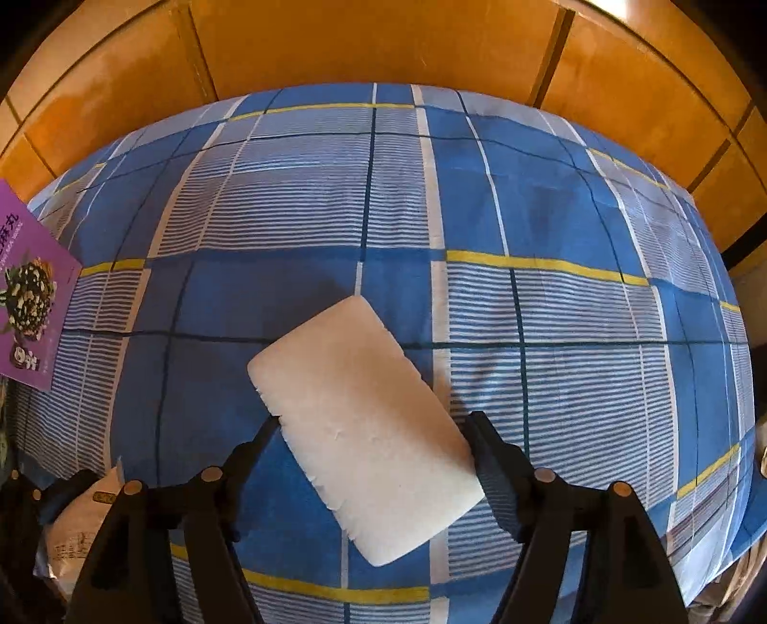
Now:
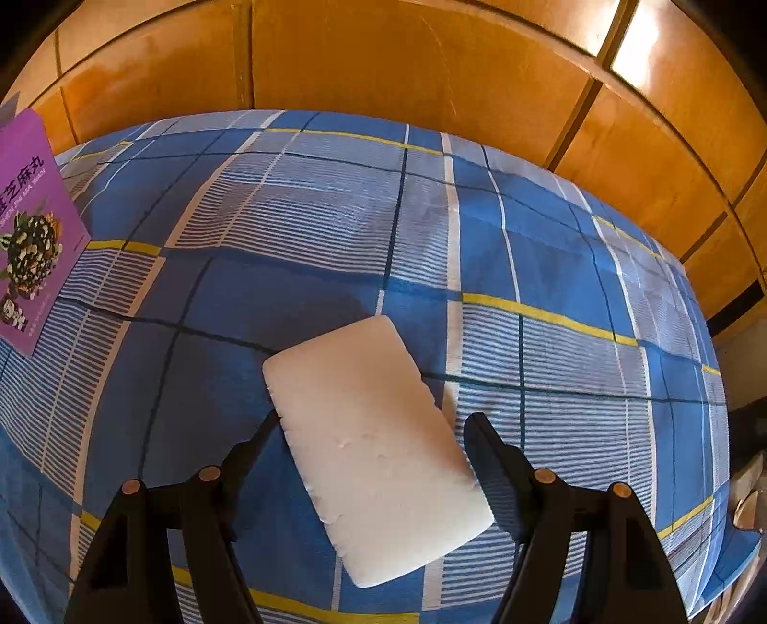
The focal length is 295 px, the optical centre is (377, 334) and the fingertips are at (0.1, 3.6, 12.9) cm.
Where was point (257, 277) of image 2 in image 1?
[238, 270]
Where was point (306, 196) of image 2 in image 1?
[276, 177]
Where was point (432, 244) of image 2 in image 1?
[409, 204]
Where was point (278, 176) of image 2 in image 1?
[246, 163]
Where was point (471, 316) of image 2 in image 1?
[457, 276]
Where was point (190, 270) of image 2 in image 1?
[175, 276]
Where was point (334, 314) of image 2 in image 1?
[316, 294]
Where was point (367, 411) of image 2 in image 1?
[356, 399]
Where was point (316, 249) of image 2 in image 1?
[291, 230]
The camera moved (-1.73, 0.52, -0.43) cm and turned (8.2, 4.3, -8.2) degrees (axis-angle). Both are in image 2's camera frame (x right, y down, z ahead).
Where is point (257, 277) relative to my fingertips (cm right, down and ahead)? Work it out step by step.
Match in image 1: (238, 270)
Lens distortion: too large to triangulate
Estimated depth ≈ 14.0 cm
Right of the camera ≈ -6.1 cm
Down from the camera ≈ -2.9 cm
From the fingertips = (right, down, depth) - fingertips = (-6.1, -2.9, 14.0) - (0.1, 3.6, 12.9) = (-6.2, -6.5, 1.1) cm
Between the fingers? no
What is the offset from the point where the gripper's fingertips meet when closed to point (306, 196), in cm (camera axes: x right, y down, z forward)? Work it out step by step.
Match in image 1: (276, 177)
Lens distortion: too large to triangulate
Estimated depth ≈ 17.1 cm
Right of the camera ≈ -4.5 cm
Down from the camera ≈ -8.9 cm
From the fingertips = (right, down, depth) - fingertips = (-4.5, -8.9, 17.1) - (0.1, 3.6, 12.9) = (-4.6, -12.5, 4.2) cm
Between the fingers? no
